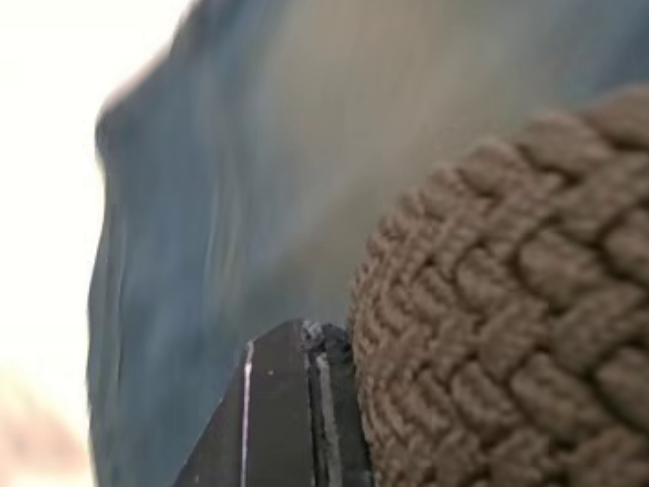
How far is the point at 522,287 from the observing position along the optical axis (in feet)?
0.18

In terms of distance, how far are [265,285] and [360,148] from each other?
0.05 m

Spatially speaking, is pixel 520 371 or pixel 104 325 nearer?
pixel 520 371

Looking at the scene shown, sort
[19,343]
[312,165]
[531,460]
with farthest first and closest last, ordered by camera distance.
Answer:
1. [19,343]
2. [312,165]
3. [531,460]

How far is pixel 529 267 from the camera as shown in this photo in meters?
0.06

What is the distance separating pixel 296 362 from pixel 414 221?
0.064 feet

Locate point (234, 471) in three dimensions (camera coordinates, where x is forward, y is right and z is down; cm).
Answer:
(6.2, -0.8, 2.0)

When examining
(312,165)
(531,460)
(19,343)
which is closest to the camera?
(531,460)

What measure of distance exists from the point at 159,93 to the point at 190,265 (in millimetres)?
128

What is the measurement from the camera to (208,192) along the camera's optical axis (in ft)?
0.92

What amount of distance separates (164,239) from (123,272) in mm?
31

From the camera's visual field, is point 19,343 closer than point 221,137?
No

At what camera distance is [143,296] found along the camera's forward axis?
0.28 m

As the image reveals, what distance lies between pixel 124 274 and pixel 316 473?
0.26m

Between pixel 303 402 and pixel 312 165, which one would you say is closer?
pixel 303 402

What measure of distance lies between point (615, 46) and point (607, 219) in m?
0.13

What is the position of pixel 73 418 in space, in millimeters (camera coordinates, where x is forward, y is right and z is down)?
(309, -112, 78)

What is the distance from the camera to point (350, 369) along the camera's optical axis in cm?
7.3

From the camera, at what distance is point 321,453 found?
6.4 centimetres

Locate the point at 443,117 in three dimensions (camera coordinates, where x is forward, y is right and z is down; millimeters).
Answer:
(201, 33, -34)

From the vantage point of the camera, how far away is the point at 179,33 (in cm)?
37.1

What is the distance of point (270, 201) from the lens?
0.24 metres

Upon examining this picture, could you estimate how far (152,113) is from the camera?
353 mm
